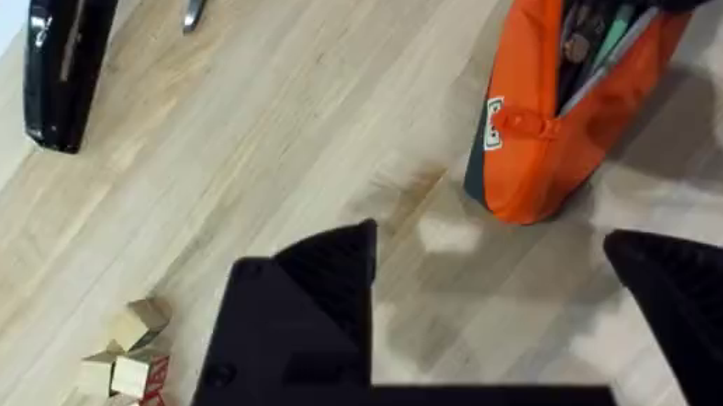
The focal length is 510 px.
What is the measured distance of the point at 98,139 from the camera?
48.3cm

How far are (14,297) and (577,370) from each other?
50.7 cm

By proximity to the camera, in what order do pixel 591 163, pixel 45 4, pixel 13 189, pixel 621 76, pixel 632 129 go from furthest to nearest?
pixel 13 189
pixel 45 4
pixel 632 129
pixel 591 163
pixel 621 76

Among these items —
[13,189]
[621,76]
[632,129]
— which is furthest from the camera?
[13,189]

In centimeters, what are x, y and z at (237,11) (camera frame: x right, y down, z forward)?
(-11.1, -17.1, 46.3)

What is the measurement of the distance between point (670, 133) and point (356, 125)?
24.5 cm

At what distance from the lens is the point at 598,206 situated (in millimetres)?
389

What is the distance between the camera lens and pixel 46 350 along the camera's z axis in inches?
18.95

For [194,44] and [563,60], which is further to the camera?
[194,44]

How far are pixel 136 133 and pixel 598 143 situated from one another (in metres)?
0.39

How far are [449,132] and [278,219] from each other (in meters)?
0.16

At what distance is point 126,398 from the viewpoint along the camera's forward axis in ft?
1.54

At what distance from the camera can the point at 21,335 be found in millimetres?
488

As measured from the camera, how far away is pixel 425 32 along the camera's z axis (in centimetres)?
42.7

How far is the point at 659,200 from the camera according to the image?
0.38m

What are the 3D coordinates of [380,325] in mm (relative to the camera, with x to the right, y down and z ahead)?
(16, 101, 417)

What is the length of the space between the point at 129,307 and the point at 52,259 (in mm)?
104

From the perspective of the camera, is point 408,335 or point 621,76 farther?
point 408,335

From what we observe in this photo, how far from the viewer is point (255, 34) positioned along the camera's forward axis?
45.8cm

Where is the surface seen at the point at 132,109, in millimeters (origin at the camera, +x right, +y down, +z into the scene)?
(-210, -86, 477)

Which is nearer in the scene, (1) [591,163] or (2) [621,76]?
(2) [621,76]

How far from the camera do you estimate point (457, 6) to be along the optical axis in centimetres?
42.3
